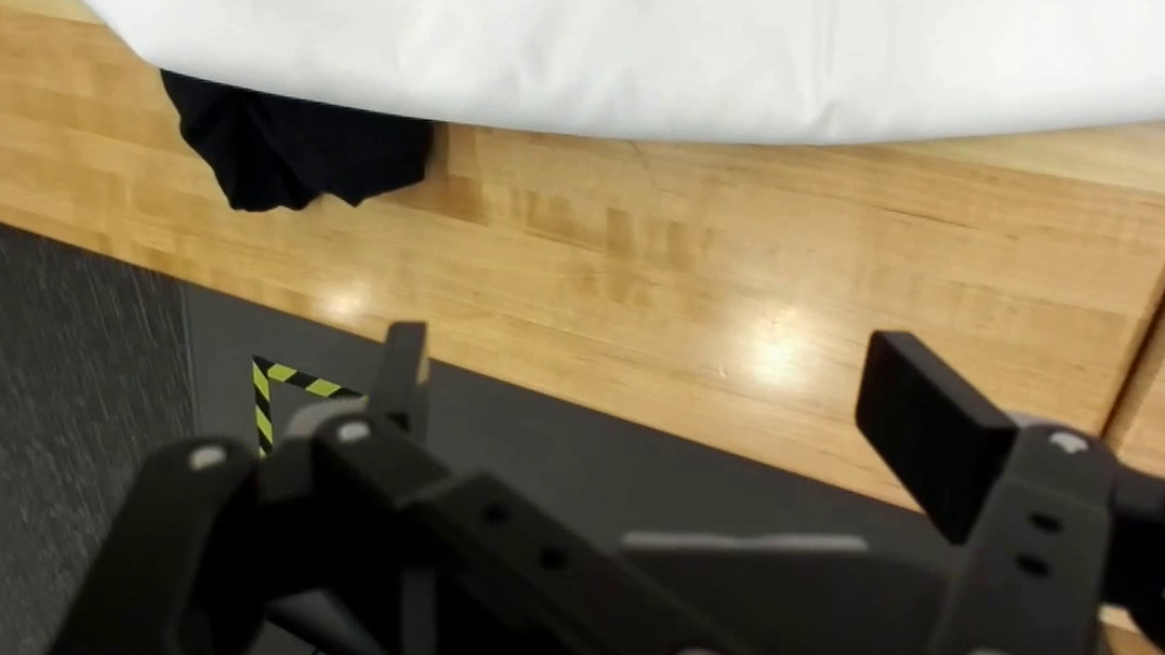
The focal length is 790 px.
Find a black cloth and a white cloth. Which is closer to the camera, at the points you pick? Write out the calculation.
Black cloth: at (289, 149), depth ≈ 43.0 cm
White cloth: at (678, 11), depth ≈ 33.3 cm
Comparison: 33.3 < 43.0
Closer: white cloth
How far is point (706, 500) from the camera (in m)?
1.525
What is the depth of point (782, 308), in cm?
39.1
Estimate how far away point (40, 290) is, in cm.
231.5
